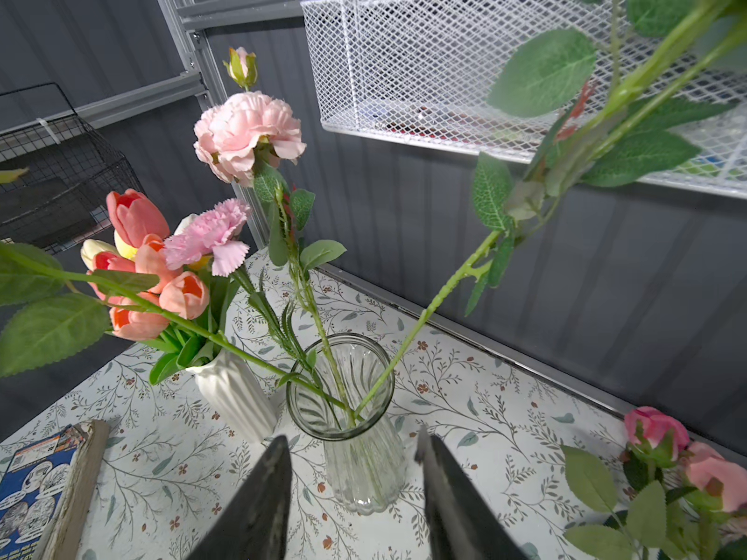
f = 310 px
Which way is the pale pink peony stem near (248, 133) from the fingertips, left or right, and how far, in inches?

3.6 in left

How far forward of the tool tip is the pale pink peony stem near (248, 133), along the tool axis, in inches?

~8.2 in

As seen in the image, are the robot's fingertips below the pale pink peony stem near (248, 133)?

yes

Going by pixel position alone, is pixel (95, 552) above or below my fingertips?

below

